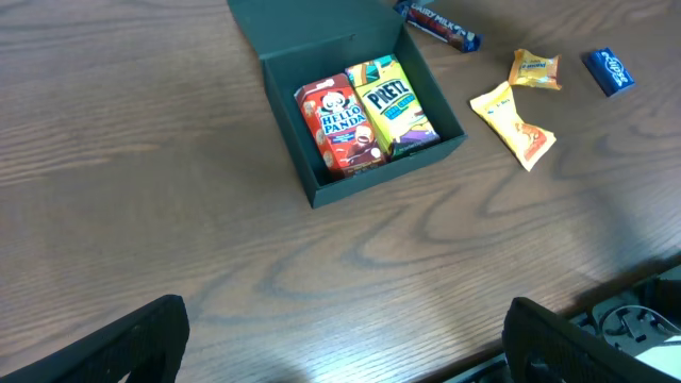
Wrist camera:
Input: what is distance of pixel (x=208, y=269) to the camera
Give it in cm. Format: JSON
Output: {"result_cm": 41.3}
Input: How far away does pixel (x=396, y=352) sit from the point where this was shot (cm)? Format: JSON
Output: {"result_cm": 41.1}
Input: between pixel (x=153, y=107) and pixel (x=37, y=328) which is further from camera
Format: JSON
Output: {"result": "pixel (x=153, y=107)"}
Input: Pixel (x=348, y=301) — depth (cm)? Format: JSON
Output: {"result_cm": 42.2}
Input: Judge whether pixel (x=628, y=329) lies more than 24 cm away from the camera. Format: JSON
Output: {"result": true}
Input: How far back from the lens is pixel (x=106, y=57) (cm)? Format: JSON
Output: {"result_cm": 47.8}
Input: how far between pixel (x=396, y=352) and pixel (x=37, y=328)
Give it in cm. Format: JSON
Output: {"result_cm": 40.2}
